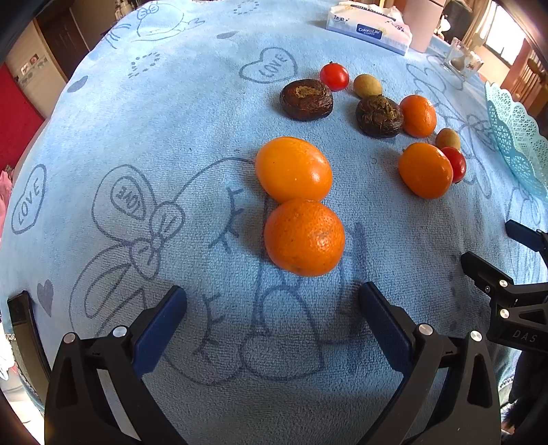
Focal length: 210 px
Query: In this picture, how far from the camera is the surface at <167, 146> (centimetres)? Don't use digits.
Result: Fourteen centimetres.
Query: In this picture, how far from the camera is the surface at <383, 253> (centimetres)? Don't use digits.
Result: Eleven centimetres.
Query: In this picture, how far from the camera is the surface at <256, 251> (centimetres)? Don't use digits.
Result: Eleven centimetres.
